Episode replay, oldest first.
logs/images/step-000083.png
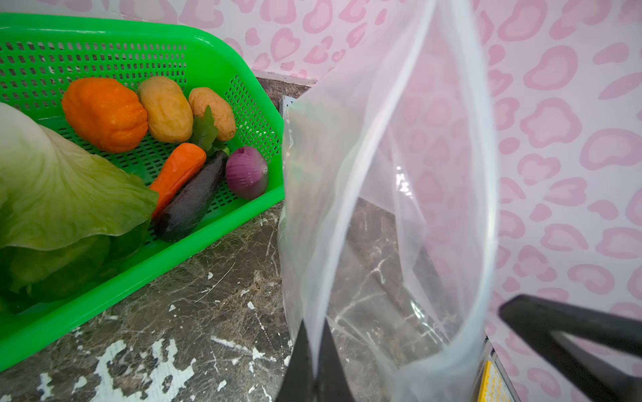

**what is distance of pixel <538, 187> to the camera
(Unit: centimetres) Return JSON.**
{"result_cm": 47.7}

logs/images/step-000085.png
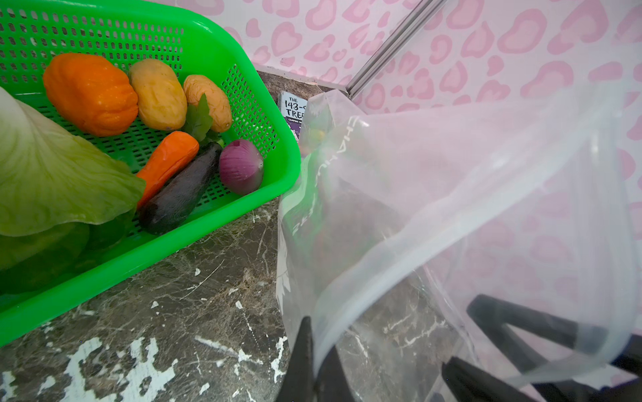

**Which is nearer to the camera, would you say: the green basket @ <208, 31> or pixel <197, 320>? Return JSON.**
{"result": "pixel <197, 320>"}

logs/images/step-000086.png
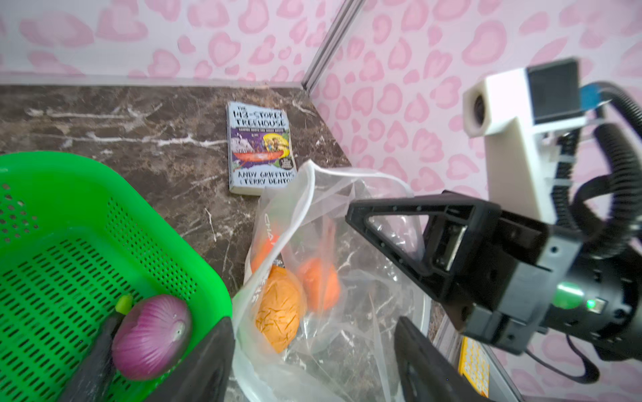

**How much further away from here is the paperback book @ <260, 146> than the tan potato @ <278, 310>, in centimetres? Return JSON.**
{"result_cm": 20.3}

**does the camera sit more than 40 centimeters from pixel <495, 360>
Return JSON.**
{"result": true}

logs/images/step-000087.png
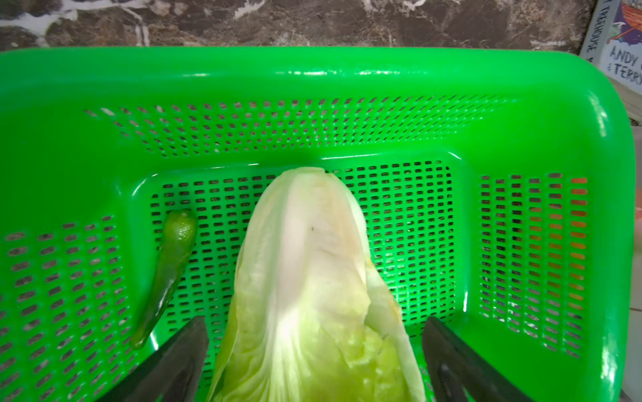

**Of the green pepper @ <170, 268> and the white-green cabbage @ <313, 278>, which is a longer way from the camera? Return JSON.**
{"result": "green pepper"}

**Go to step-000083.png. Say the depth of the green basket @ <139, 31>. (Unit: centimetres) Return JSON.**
{"result_cm": 27.7}

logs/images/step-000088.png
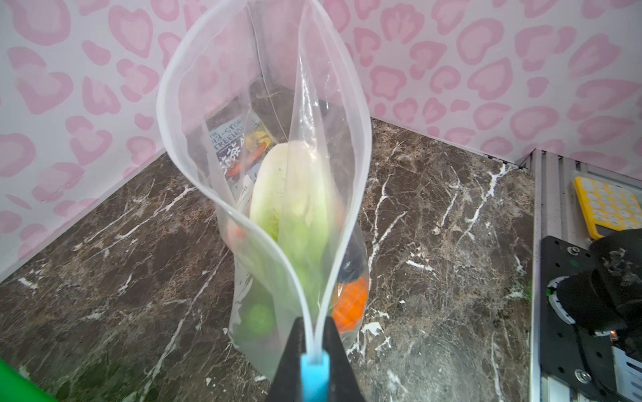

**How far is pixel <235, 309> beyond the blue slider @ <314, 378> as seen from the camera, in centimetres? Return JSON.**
{"result_cm": 25.0}

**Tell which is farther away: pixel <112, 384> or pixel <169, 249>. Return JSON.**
{"result": "pixel <169, 249>"}

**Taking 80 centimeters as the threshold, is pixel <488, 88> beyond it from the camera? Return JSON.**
{"result": false}

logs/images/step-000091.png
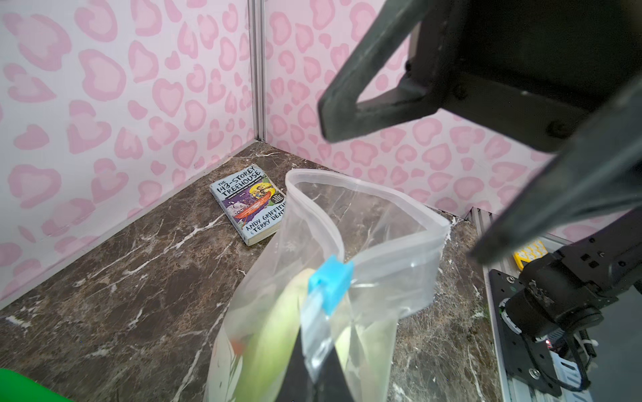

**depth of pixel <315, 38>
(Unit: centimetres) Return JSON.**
{"result_cm": 60.6}

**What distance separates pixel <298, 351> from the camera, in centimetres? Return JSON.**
{"result_cm": 7.2}

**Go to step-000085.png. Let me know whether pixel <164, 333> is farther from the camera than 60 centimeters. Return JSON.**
{"result": false}

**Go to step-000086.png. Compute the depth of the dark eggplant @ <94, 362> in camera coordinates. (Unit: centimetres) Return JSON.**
{"result_cm": 21.4}

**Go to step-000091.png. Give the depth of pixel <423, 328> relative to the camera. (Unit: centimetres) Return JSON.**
{"result_cm": 38.4}

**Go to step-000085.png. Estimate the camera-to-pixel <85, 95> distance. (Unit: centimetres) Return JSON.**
{"result_cm": 22.4}

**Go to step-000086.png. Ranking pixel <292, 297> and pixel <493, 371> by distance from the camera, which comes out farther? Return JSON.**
{"result": "pixel <493, 371>"}

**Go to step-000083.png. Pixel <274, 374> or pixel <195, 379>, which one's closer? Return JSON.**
{"result": "pixel <195, 379>"}

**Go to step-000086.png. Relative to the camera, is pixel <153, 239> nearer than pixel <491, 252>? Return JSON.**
{"result": false}

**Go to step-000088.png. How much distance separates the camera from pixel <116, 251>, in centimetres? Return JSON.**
{"result_cm": 37.4}

